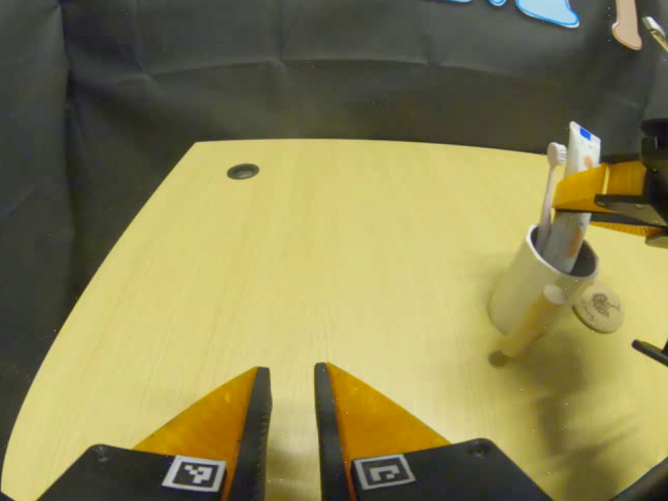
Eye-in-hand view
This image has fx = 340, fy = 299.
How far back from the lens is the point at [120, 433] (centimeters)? 20.8 centimeters
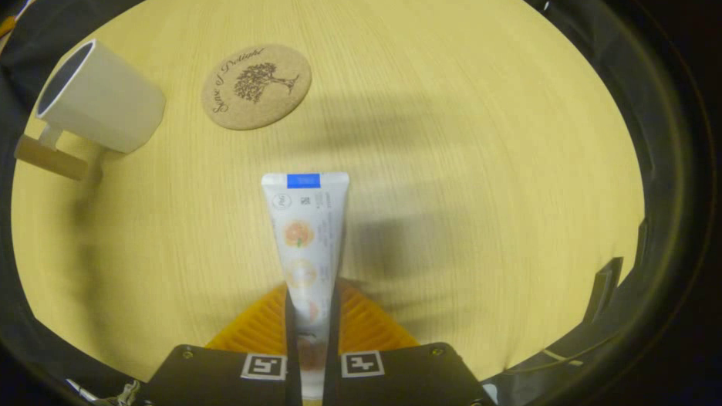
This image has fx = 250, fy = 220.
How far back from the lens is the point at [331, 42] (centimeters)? 16.9 centimeters
